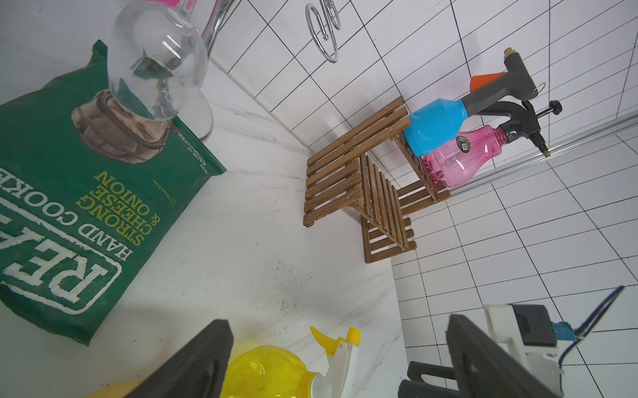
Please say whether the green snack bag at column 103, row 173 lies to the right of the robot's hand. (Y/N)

N

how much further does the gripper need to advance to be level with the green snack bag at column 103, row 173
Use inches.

5.8 inches

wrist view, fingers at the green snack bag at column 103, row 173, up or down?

up

